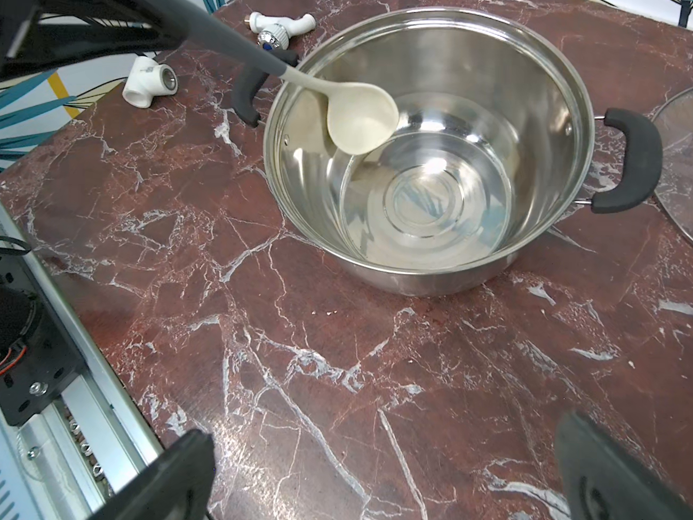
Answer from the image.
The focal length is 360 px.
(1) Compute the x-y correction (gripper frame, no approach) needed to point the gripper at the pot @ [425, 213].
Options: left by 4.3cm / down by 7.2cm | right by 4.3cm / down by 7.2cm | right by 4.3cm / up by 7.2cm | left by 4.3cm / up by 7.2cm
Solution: right by 4.3cm / down by 7.2cm
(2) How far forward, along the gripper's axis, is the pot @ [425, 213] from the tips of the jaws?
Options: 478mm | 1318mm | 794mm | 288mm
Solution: 288mm
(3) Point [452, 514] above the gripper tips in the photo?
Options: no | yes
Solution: no
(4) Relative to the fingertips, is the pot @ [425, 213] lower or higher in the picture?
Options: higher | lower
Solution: higher
